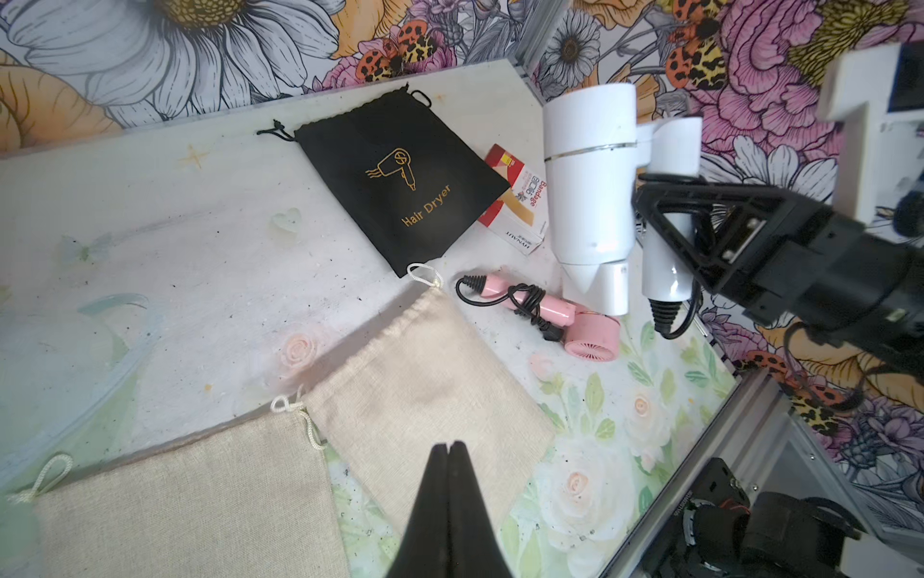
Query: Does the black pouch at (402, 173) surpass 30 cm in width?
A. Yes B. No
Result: B
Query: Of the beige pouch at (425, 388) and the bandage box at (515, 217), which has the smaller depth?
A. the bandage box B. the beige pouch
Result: B
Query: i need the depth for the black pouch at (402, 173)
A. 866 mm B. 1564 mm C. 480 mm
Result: C
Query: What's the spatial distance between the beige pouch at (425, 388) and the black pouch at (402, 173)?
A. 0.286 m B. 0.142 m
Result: A
